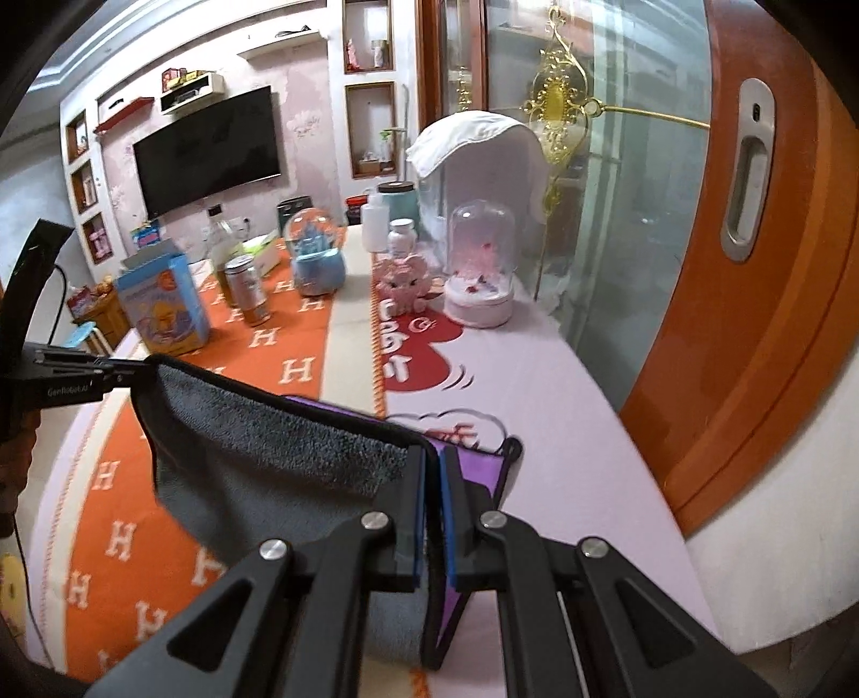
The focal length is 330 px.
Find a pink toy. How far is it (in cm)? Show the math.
Position in the image: (403, 280)
Edge pixels: (399, 259), (408, 312)
Size in pixels = √((408 - 399)² + (312 - 259)²) = 54 px
Real size ≈ 8.2 cm
Distance from the camera = focal length × real size / size in pixels = 330 × 8.2 / 54 = 50.1 cm
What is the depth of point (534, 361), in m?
0.415
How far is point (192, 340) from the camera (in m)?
0.441
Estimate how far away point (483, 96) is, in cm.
55.3
